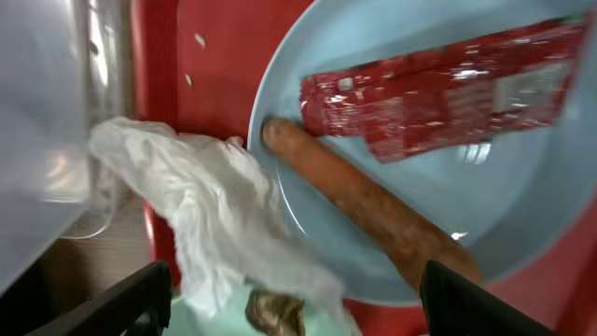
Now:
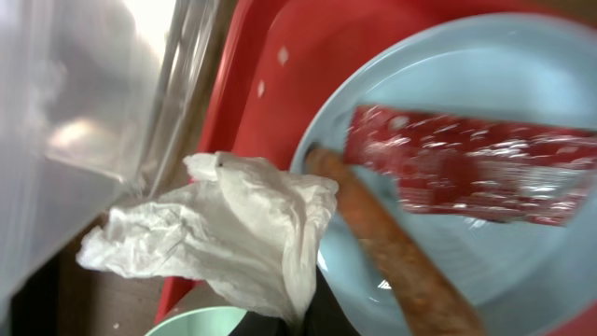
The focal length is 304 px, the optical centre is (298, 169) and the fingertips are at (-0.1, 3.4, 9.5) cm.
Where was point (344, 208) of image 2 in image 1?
[310, 176]
